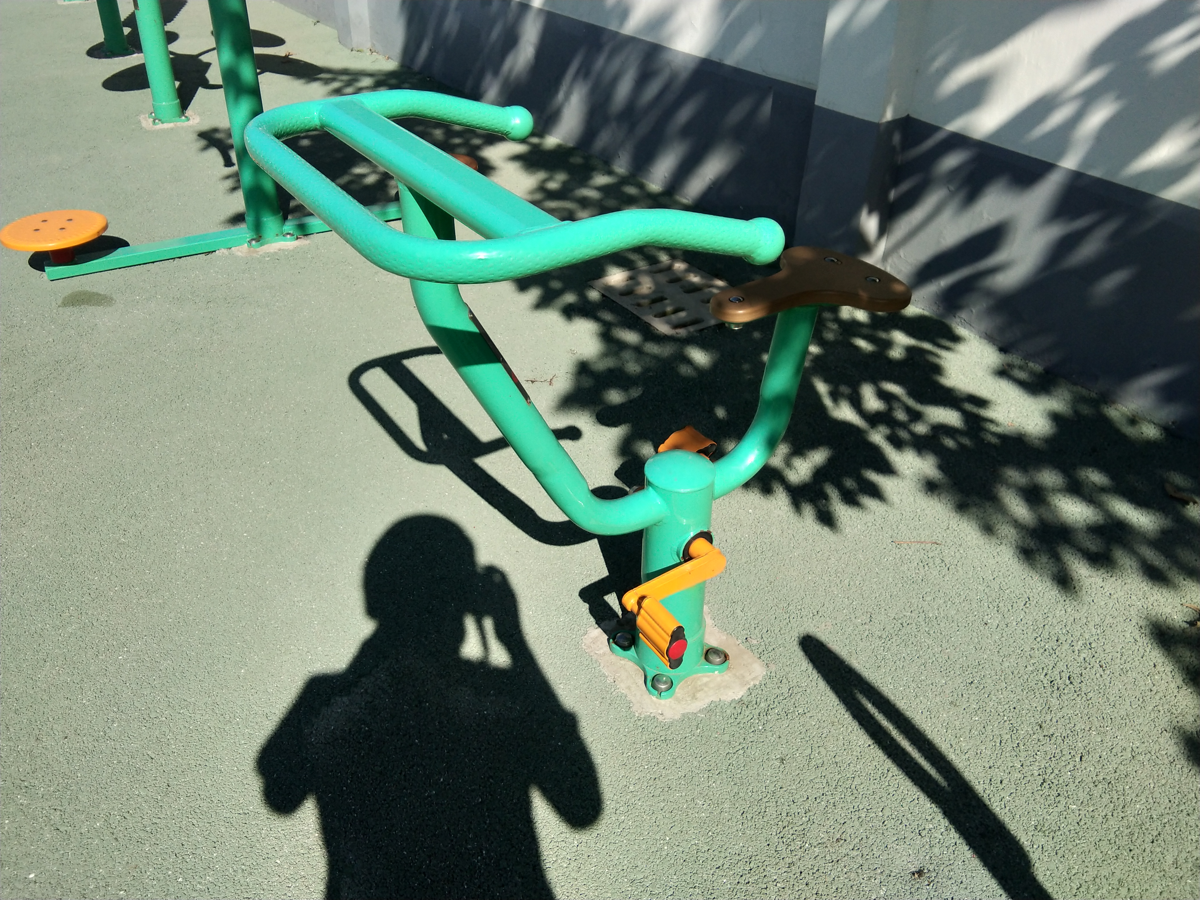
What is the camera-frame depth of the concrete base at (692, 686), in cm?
191.4
